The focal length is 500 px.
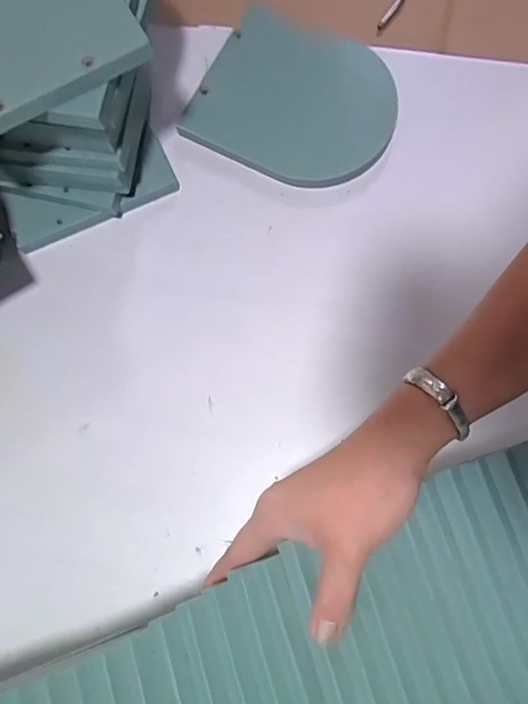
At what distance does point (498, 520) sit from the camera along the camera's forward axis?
0.26m

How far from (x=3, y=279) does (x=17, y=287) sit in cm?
1.1

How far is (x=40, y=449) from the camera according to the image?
0.42 metres

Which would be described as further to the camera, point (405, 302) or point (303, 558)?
point (405, 302)

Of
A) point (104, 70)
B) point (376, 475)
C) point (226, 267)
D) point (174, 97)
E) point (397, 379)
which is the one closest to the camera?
point (376, 475)

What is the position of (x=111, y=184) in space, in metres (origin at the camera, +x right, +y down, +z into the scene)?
(-0.121, -0.130, 0.446)

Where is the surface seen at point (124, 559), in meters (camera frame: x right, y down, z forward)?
(-0.108, 0.167, 0.384)

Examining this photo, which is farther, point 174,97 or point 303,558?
point 174,97

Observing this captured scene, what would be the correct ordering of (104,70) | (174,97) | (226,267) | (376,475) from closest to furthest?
(376,475), (104,70), (226,267), (174,97)

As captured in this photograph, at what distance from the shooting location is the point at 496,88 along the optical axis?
487mm

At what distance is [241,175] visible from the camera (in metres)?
0.48

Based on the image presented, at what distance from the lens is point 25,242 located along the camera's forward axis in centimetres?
47.0

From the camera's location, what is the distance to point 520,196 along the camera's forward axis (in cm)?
48.2

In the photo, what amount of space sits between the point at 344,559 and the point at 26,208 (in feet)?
1.33

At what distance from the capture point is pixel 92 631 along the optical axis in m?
0.36

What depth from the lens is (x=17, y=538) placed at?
0.40 meters

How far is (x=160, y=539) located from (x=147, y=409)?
0.346 ft

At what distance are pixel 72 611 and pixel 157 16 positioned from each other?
539mm

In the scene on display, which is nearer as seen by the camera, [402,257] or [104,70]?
[104,70]

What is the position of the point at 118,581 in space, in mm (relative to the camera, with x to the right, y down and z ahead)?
(-112, 182, 378)

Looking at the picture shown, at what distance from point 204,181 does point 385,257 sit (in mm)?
177

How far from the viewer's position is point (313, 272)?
1.473 ft

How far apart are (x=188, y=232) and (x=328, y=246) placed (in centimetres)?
12.4
